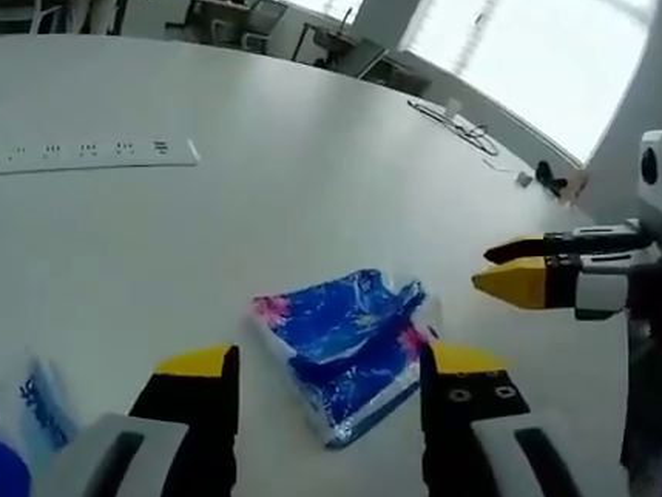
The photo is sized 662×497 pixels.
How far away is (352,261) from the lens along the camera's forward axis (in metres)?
0.31

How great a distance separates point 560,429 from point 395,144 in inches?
25.70

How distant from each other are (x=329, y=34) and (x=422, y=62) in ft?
2.82

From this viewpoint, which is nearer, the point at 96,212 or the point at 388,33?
the point at 96,212

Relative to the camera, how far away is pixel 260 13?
2.31 m

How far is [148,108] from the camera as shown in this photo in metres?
0.36

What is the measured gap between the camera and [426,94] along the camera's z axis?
2.20m

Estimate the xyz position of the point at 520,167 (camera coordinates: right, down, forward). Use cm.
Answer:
(84.4, -33.2, 123.0)

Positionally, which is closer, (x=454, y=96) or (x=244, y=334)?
(x=244, y=334)

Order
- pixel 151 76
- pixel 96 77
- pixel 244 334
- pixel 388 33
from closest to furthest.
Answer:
pixel 244 334, pixel 96 77, pixel 151 76, pixel 388 33

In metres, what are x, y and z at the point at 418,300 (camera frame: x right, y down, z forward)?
(0.068, 0.041, 0.246)

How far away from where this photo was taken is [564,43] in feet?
4.55

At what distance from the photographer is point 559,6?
1301mm

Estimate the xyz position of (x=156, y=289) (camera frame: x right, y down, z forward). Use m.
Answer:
(-0.118, 0.031, 0.198)

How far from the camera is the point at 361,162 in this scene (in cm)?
49.2

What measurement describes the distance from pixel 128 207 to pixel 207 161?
12.0 cm

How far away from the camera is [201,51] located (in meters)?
0.66

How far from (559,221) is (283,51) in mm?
3386

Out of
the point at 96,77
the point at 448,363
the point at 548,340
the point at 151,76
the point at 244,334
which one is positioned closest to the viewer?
the point at 448,363

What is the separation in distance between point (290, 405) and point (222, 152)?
29.2cm

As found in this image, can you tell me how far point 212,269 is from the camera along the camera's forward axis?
0.761 feet

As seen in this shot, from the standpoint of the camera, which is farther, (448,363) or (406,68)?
(406,68)

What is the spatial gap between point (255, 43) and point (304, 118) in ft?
7.72
